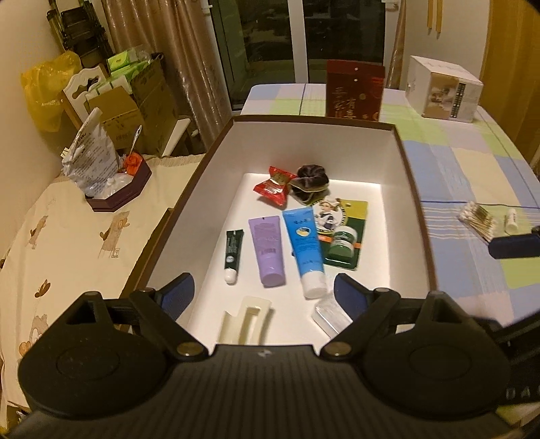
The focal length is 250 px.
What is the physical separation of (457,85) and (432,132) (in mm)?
163

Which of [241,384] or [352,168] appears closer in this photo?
[241,384]

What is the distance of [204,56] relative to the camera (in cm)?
133.0

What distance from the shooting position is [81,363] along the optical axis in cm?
4.1

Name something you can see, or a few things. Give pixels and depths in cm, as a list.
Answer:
- dark scrunchie (311, 184): 36.4 cm
- blue tube (305, 250): 31.3 cm
- red carton (354, 91): 38.9 cm
- jar (344, 236): 30.8 cm
- small green tube (233, 252): 33.1 cm
- plastic bag (91, 159): 81.1 cm

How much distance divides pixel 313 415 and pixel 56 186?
5.095ft

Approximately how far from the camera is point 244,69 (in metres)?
2.659

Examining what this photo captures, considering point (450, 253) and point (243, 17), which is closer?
point (450, 253)

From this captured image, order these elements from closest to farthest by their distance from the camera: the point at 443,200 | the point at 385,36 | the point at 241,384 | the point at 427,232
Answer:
the point at 241,384, the point at 427,232, the point at 443,200, the point at 385,36

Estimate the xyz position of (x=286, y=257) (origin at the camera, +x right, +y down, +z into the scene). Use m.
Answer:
(0.021, 0.050, 0.333)

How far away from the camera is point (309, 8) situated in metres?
1.892

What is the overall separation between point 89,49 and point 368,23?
2492mm

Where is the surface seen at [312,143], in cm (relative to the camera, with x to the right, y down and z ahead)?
(6.5, -11.6, 36.8)

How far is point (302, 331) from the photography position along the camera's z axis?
0.267m

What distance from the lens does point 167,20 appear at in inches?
40.60

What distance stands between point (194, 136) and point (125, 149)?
0.565 m

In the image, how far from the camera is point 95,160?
2.708 ft

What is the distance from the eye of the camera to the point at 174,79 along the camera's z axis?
134.9cm
